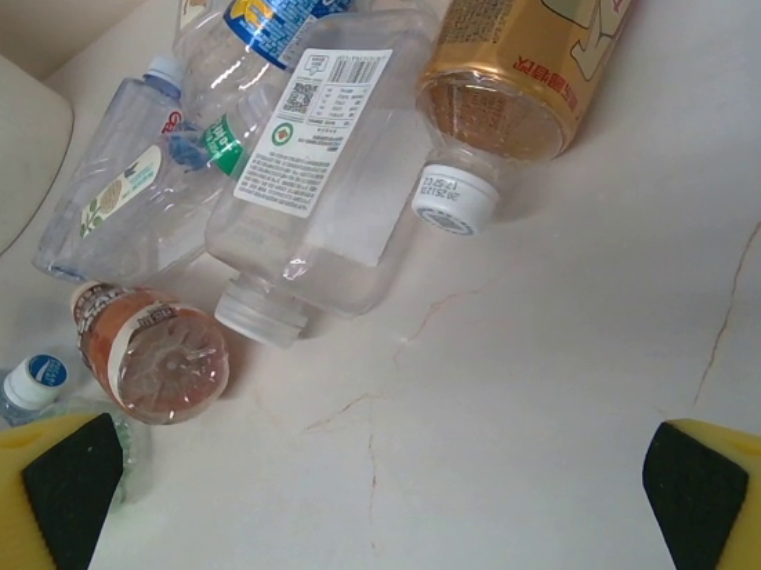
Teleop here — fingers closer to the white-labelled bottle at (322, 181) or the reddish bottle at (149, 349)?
white-labelled bottle

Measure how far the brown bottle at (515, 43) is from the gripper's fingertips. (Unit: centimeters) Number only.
14.8

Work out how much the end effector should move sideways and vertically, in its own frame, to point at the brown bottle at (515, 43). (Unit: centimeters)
right 4.6, up 5.2

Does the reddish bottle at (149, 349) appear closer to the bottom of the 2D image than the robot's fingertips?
no

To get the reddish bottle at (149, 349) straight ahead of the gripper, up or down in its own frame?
down

